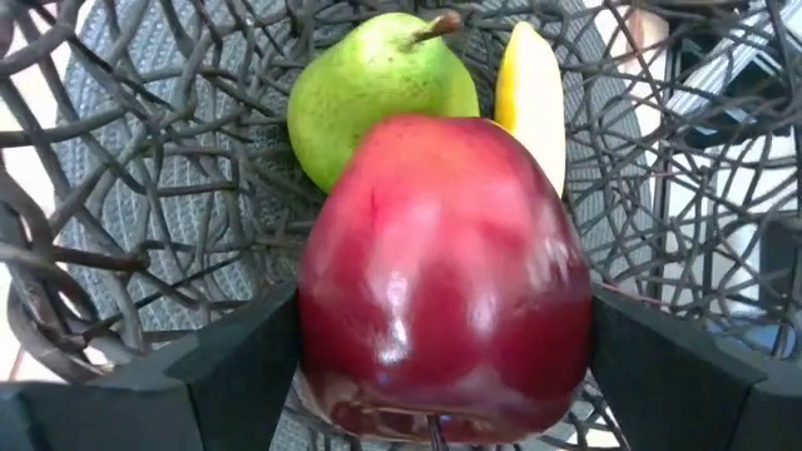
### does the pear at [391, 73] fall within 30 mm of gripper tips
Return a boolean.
false

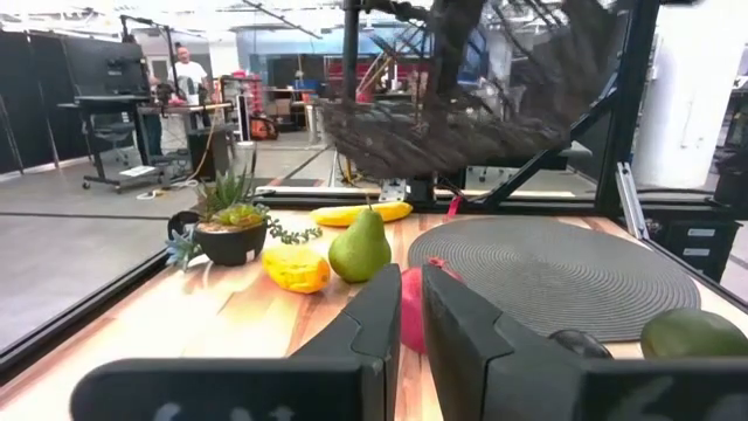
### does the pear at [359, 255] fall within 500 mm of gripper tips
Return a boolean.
true

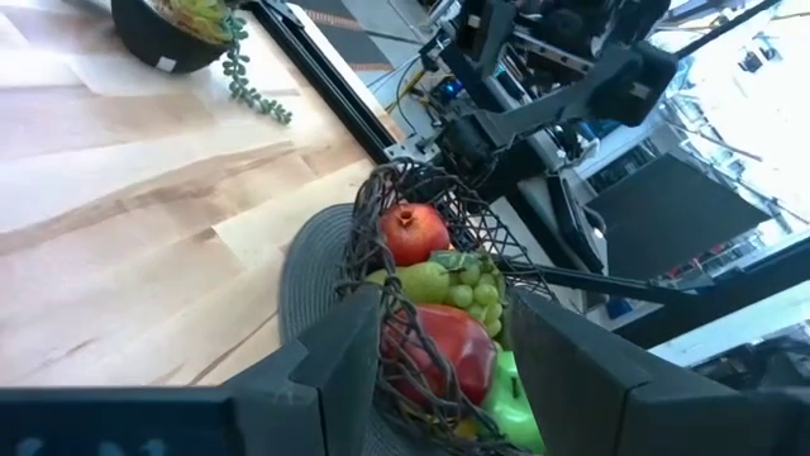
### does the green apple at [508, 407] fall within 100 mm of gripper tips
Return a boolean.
false

